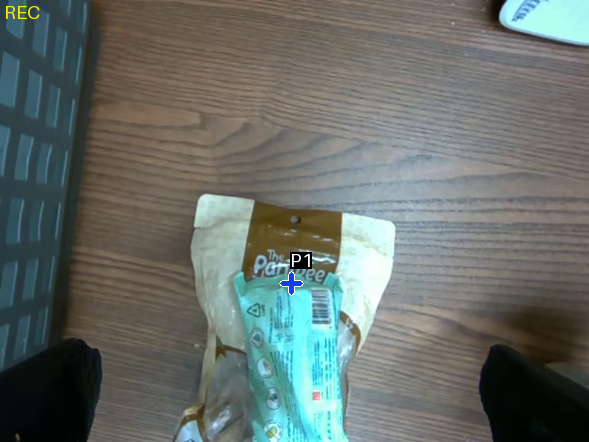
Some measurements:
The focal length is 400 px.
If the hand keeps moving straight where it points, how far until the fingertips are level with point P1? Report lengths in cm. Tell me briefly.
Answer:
The approach depth from the fingertips to point P1 is about 15.9 centimetres.
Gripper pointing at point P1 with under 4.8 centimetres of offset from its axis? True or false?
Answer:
false
